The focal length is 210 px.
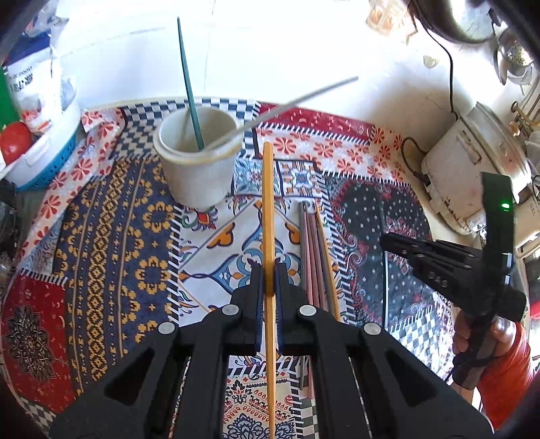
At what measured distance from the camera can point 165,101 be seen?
0.266 m

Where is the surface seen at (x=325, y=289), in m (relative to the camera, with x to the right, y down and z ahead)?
(0.065, 0.086, 0.228)

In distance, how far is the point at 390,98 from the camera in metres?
0.311

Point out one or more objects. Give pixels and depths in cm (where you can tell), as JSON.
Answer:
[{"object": "basket", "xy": [44, 159]}, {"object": "loose chopsticks", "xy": [317, 250], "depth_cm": 24.8}, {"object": "patterned cloth", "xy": [111, 243], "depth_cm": 19.0}, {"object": "green stick", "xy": [189, 91], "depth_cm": 18.3}, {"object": "grey stick", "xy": [294, 103]}, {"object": "yellow chopstick", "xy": [268, 209], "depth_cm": 12.5}]

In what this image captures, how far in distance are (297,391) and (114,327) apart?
0.681 ft

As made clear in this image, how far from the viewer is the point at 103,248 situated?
18.4 cm

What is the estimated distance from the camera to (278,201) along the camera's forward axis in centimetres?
27.4

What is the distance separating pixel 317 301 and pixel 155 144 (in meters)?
0.236

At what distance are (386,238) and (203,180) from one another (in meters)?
0.213

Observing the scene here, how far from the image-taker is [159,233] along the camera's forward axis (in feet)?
0.702

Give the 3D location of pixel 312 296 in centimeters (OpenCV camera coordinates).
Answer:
(4.8, 9.0, 22.0)

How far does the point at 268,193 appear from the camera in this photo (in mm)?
127

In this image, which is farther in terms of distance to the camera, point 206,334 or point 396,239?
point 396,239

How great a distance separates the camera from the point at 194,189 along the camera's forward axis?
204 mm

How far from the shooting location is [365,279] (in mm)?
249

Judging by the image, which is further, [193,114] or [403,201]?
[403,201]

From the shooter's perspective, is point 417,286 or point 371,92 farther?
point 371,92
